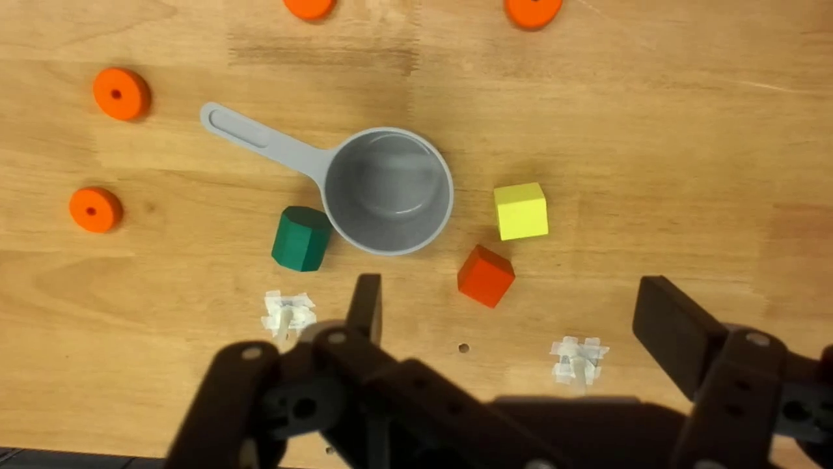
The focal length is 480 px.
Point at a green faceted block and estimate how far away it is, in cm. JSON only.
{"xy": [301, 240], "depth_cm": 34.6}
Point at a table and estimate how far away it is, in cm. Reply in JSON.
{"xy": [517, 319], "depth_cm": 40.3}
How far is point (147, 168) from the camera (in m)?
0.370
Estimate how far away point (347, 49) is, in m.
0.334
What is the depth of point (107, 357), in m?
0.435
